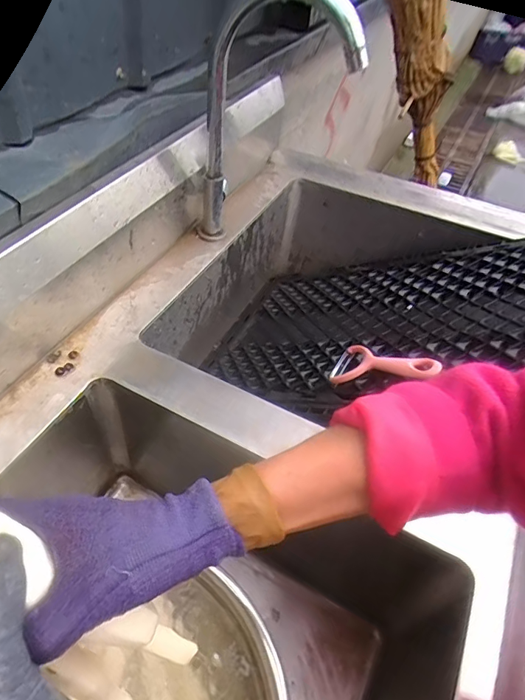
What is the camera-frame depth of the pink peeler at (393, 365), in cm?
58.1
